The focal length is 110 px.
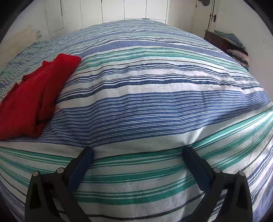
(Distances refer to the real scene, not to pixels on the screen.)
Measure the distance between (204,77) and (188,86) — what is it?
0.052 metres

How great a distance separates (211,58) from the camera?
20.6 cm

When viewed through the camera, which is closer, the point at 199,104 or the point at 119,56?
the point at 199,104

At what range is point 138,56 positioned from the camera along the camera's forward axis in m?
0.172

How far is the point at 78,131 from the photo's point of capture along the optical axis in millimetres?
98

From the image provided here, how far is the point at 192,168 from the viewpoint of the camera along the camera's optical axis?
0.242 feet

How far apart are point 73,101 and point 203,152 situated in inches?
6.39

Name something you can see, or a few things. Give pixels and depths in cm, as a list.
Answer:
- striped bed (154, 102): 11.2 cm

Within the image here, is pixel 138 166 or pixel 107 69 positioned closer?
pixel 138 166

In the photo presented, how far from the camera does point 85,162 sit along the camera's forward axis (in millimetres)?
79

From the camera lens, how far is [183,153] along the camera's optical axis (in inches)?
3.52

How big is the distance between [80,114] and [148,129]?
75 mm

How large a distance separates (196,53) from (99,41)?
300 millimetres

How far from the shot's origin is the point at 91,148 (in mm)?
90

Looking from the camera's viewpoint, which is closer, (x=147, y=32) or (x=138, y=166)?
(x=138, y=166)

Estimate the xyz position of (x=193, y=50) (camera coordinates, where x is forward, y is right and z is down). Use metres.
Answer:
(0.221, 0.154, -0.179)

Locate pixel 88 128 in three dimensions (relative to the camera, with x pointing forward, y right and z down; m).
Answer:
(0.100, -0.051, 0.013)

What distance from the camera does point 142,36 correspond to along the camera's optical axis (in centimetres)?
27.2
